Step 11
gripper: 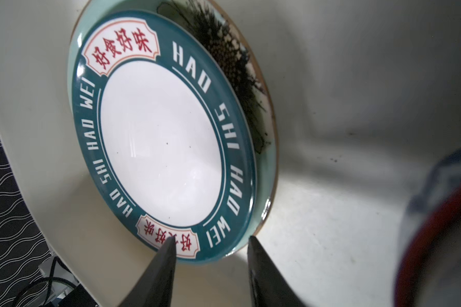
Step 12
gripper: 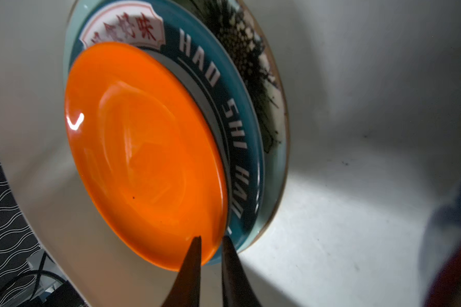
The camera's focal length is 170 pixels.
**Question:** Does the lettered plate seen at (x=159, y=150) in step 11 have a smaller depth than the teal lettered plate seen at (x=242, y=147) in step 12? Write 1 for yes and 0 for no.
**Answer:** 0

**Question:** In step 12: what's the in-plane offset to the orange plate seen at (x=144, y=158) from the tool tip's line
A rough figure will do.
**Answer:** left: 5 cm and up: 2 cm

